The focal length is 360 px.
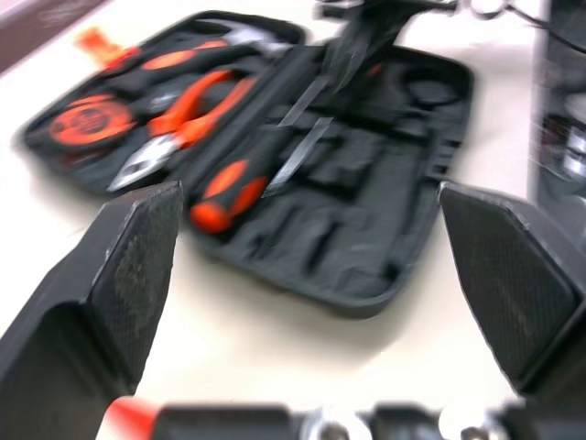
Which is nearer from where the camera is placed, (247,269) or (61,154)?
(247,269)

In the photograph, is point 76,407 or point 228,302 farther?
point 228,302

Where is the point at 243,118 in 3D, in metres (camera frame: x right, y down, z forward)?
(-0.036, -0.072, 0.259)

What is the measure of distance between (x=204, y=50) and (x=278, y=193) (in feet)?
0.557

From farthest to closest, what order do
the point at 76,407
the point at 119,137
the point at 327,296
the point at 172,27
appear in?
the point at 172,27
the point at 119,137
the point at 327,296
the point at 76,407

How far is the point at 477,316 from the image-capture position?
8.2cm

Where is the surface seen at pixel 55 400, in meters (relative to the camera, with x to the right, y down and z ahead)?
(-0.038, 0.029, 0.057)

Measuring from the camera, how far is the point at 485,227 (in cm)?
7.7

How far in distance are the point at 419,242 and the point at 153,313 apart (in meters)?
0.167

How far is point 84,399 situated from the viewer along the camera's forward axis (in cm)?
6.2

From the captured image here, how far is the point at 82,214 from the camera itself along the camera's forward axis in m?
0.253

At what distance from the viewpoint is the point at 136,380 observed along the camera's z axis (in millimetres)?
69

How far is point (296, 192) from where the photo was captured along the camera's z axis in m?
0.243

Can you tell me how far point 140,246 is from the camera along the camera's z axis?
0.069 meters

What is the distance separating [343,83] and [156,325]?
0.800ft

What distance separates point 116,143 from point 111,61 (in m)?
0.094

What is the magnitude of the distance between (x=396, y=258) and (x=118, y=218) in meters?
0.171

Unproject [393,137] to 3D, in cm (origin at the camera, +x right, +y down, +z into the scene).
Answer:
(7.4, -6.1, 26.8)

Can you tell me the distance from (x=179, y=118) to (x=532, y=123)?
0.988ft

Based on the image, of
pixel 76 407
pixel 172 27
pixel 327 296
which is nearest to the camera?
pixel 76 407

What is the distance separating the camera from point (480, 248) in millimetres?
80

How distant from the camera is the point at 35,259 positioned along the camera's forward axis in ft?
0.750
